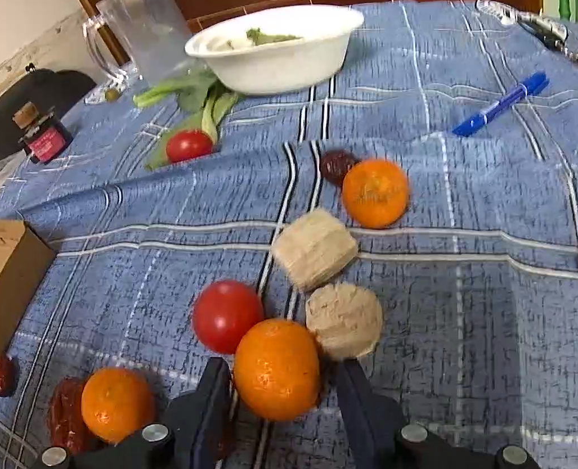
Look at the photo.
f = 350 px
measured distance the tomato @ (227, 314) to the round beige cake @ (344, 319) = 0.043 m
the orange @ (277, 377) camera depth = 0.099 m
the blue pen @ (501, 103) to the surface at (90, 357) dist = 0.301 m
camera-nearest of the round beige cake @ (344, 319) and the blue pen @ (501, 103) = The round beige cake
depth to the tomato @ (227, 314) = 0.124 m
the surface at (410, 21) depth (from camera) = 0.323 m
